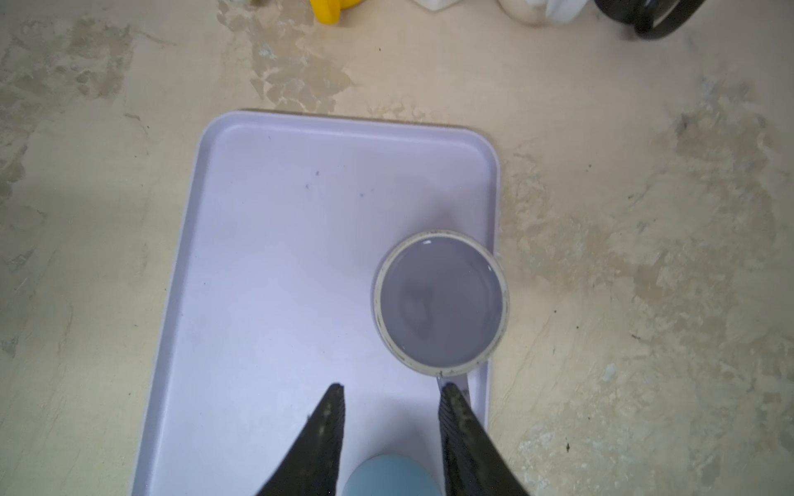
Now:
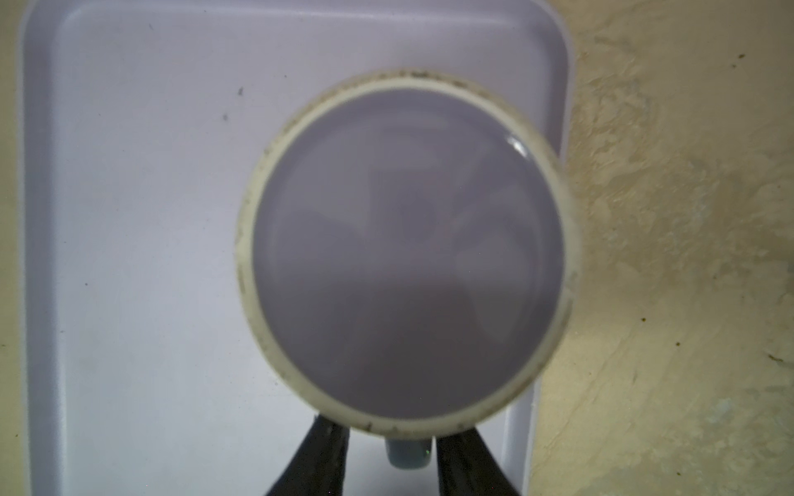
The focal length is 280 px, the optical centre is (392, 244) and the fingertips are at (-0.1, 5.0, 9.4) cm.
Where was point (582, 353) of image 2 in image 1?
[520, 333]
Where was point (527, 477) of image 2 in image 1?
[488, 422]
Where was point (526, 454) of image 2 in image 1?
[485, 405]
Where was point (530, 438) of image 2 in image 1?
[487, 394]
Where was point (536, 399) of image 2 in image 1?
[492, 365]
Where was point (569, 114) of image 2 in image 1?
[499, 191]
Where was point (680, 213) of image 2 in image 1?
[569, 247]
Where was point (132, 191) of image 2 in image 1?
[246, 228]
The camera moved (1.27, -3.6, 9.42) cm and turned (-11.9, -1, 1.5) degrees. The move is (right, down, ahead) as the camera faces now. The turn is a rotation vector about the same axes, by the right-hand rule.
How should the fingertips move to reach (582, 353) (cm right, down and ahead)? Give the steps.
In image 1: (520, 333)
Lens distortion: small
Without the rotation = (520, 333) rotated by (11.9, 1, -1.5) degrees = (522, 269)
Disparity in y = 269 - 353 = -84 px
Pixels from centre = 269 - 244 = 25 px
Depth = (focal length * move down - pixels from centre * move ahead) / disparity = (280 * (-3.6) - 25 * 9.42) / (-84) = (-1008 - 235.5) / (-84) = -1243.5 / (-84) = 14.8 cm
Right of the camera ~ 10.1 cm
Down from the camera ~ 5.4 cm
Offset = (right, down, depth) - fingertips = (10.1, 5.4, 14.8) - (-0.1, 5.0, 9.4) = (10.2, 0.4, 5.4) cm
If I closed now, would that point be between the fingertips? no
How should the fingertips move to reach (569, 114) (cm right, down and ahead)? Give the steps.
In image 1: (499, 191)
Lens distortion: small
Without the rotation = (499, 191) rotated by (11.9, 1, -1.5) degrees = (510, 124)
Disparity in x = 510 - 569 = -59 px
Pixels from centre = 510 - 392 = 118 px
Depth = (focal length * move right - pixels from centre * move ahead) / disparity = (280 * 1.27 - 118 * 9.42) / (-59) = (355.6 - 1111.56) / (-59) = -755.96 / (-59) = 12.8 cm
Right of the camera ~ 8.1 cm
Down from the camera ~ -5.6 cm
Offset = (right, down, depth) - fingertips = (8.1, -5.6, 12.8) - (-0.1, 5.0, 9.4) = (8.2, -10.6, 3.4) cm
If I closed now, would that point be between the fingertips? no
